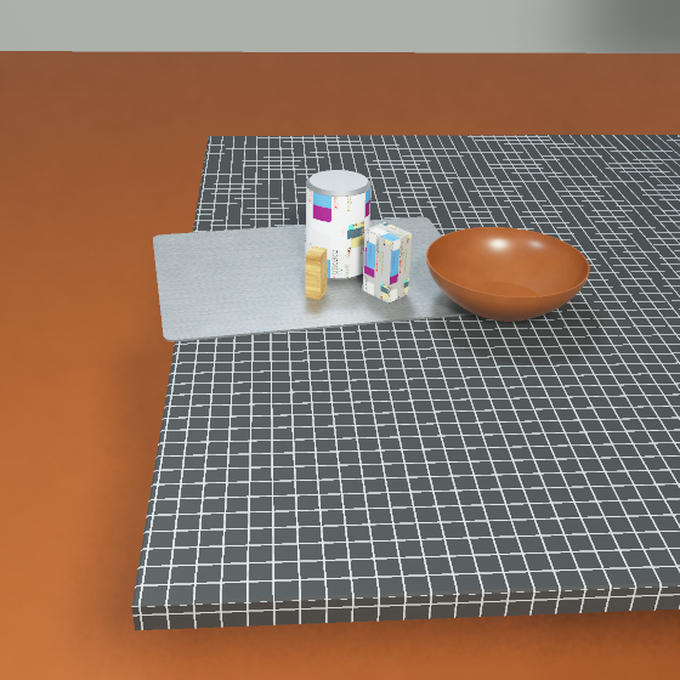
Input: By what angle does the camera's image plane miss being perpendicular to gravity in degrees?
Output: 59°
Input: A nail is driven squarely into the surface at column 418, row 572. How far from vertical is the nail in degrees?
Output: 0°
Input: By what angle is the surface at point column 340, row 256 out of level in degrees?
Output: 90°
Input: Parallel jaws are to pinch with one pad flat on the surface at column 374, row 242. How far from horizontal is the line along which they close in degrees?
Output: 1°
